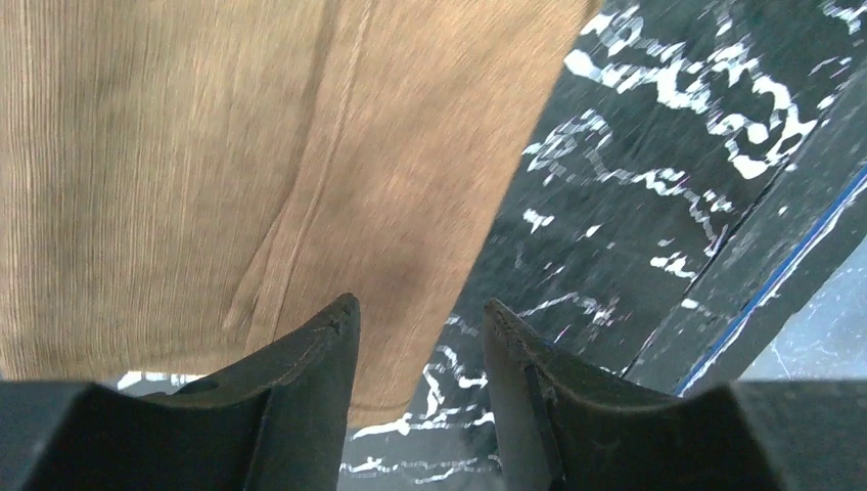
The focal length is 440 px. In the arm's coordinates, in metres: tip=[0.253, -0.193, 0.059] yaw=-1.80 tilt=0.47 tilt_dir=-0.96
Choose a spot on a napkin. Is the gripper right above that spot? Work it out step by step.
Napkin: pixel (204, 153)
Where the gripper would land: (392, 252)
Gap right in the picture ≈ -0.059 m
Gap up in the picture ≈ 0.046 m
Picture right, in the arm's axes = (cos(yaw), sin(yaw)) = (cos(-1.80), sin(-1.80)) = (-0.227, -0.974)
Picture up, in the arm's axes = (-sin(yaw), cos(yaw)) = (0.974, -0.227)
Move = gap right * picture right + gap up * picture up = -0.059 * (-0.227, -0.974) + 0.046 * (0.974, -0.227) = (0.058, 0.047) m
Target = tip + move = (0.253, -0.193) + (0.058, 0.047) = (0.311, -0.146) m
Distance to move = sqrt(0.058^2 + 0.047^2) = 0.075 m
Lined up (within 0.02 m)? 0.075 >= 0.02, so no
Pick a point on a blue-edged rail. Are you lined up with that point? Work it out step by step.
Blue-edged rail: pixel (777, 276)
Where the gripper would land: (392, 252)
Gap right in the picture ≈ 0.269 m
Gap up in the picture ≈ -0.073 m
Picture right, in the arm's axes = (cos(yaw), sin(yaw)) = (cos(-1.80), sin(-1.80)) = (-0.227, -0.974)
Picture up, in the arm's axes = (-sin(yaw), cos(yaw)) = (0.974, -0.227)
Move = gap right * picture right + gap up * picture up = 0.269 * (-0.227, -0.974) + (-0.073) * (0.974, -0.227) = (-0.132, -0.245) m
Target = tip + move = (0.253, -0.193) + (-0.132, -0.245) = (0.121, -0.438) m
Distance to move = sqrt((-0.132)^2 + (-0.245)^2) = 0.278 m
Lined up (within 0.02 m)? 0.278 >= 0.02, so no
